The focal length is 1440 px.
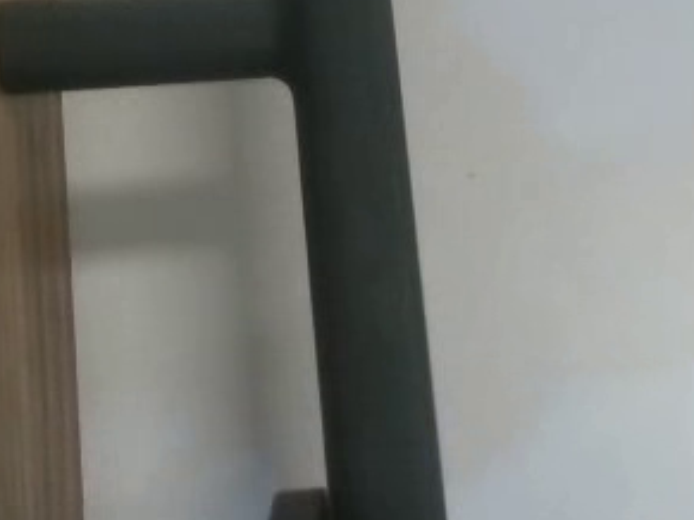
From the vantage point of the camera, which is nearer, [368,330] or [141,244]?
[368,330]

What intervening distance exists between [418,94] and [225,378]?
6.6 cm

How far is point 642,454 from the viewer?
0.852ft

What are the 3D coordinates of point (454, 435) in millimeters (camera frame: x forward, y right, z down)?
(261, 20, 32)

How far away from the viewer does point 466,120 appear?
0.28 m

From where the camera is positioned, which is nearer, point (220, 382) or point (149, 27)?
point (149, 27)

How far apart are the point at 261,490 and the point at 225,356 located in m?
0.03

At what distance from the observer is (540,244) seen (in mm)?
269

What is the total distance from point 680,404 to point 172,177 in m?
0.10

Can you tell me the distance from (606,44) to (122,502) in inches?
4.94

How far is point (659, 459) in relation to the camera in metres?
0.26

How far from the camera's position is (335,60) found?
184 millimetres

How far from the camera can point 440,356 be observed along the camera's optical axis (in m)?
0.26

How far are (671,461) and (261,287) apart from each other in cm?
8.1

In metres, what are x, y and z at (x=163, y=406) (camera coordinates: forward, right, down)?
(0.263, -0.033, 0.027)

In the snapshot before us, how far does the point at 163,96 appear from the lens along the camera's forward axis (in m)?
0.28

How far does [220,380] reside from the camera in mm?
264

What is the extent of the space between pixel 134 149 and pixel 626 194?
0.09 meters

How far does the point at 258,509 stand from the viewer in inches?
10.16

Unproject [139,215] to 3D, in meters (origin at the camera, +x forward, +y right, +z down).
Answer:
(0.271, -0.039, -0.008)
